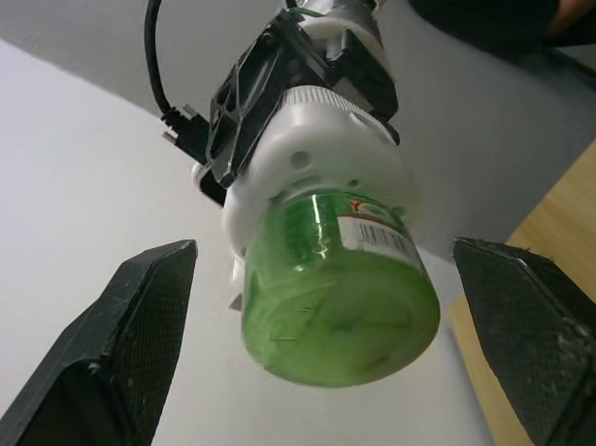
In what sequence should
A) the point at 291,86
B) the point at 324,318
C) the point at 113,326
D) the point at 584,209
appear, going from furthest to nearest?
1. the point at 584,209
2. the point at 291,86
3. the point at 324,318
4. the point at 113,326

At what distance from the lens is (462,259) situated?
0.095 meters

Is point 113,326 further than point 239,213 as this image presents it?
No

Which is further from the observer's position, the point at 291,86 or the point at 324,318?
the point at 291,86

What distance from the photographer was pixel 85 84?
2.199ft

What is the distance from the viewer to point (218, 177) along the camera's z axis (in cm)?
11.2

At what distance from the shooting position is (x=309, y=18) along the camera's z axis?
0.167 metres

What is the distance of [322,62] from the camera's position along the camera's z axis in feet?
0.493

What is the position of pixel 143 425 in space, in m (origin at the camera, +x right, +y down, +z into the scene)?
(-0.028, 0.037, 0.069)

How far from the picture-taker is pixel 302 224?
9.3 centimetres

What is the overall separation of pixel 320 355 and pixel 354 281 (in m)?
0.024

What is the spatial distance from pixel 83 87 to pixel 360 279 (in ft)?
2.477

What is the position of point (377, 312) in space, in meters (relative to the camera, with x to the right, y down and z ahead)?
(0.018, 0.021, 0.089)

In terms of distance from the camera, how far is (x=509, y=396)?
80 mm

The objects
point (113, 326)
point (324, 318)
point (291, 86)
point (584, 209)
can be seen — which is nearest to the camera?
point (113, 326)

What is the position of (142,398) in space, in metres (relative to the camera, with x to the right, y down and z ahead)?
(-0.028, 0.032, 0.068)

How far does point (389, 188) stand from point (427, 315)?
0.039 metres

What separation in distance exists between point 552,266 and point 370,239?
0.122ft

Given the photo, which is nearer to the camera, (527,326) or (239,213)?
(527,326)

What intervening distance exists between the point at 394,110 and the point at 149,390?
155 mm

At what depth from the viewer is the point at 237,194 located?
0.112 meters

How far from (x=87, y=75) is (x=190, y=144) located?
0.623m

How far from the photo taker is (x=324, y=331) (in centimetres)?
9.1
